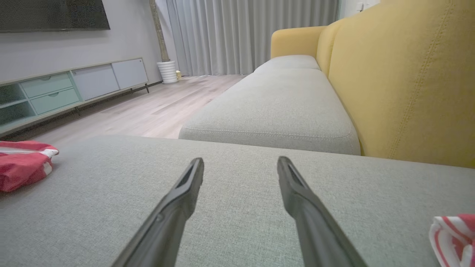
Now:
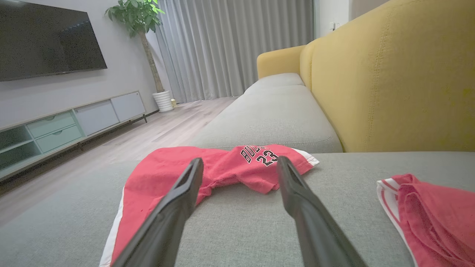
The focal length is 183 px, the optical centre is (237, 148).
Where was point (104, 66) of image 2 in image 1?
[107, 27]
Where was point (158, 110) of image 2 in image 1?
[161, 81]
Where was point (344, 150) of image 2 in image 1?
[362, 150]
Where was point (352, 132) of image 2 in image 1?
[377, 131]
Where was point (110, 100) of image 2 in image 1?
[110, 64]
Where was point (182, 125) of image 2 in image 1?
[184, 100]
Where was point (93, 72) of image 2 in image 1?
[95, 32]
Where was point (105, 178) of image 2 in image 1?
[83, 155]
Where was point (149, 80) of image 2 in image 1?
[154, 47]
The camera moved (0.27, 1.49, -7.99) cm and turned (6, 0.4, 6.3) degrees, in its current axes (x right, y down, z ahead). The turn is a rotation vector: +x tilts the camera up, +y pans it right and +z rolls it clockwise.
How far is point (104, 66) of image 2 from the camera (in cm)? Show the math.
Same point in image 1: (107, 27)
Lens distortion: too large to triangulate
Depth by eye ≈ 249.4 cm
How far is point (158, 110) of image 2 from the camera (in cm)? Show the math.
Same point in image 1: (161, 81)
Lens distortion: small
With the camera's turn undone = (161, 81) rotated by (-6, -0.4, -6.3) degrees = (156, 110)
Shift in x = 156 - 158 = -2 px, too small to triangulate
Depth by eye ≈ 361.7 cm
